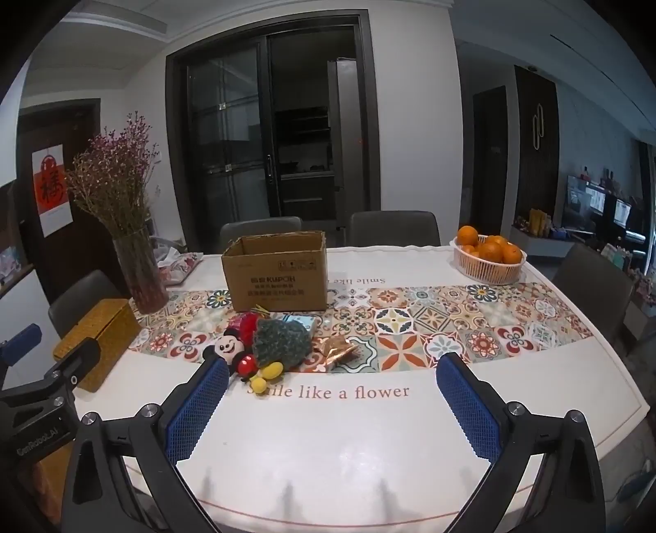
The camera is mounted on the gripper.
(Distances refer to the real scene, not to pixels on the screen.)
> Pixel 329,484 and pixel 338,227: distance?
1.89 m.
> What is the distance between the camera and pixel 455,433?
0.29 m.
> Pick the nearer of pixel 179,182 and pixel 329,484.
Pixel 329,484.
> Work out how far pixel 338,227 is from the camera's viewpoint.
2.00 m.
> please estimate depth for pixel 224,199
1.78 m.
